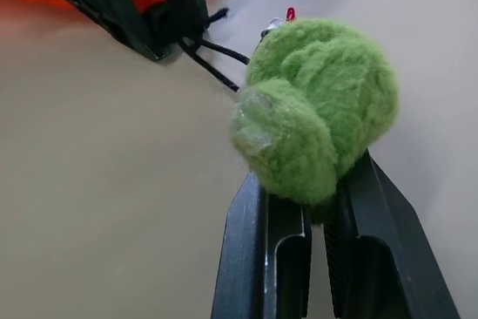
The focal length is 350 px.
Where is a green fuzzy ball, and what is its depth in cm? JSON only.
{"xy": [318, 99], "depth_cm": 6.8}
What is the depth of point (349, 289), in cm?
6.7
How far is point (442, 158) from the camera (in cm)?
11.3
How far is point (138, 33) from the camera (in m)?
0.132
